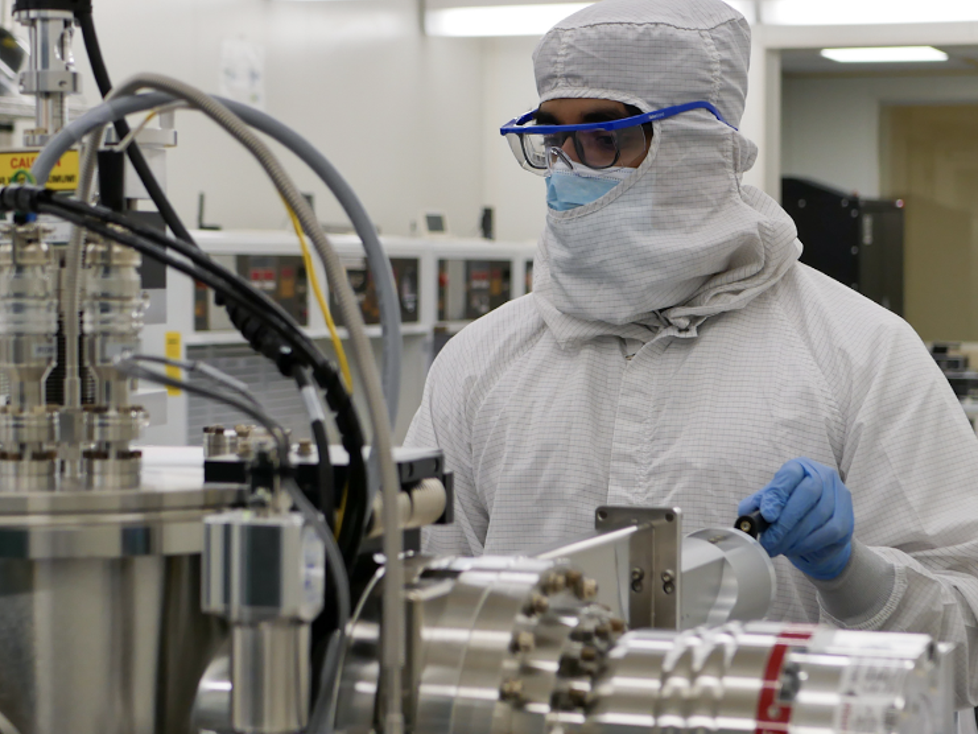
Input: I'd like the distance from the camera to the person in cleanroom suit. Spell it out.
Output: Six feet
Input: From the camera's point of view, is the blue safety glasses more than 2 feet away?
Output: Yes
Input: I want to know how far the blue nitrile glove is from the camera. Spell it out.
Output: Five feet
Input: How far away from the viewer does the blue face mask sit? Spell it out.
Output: Six feet
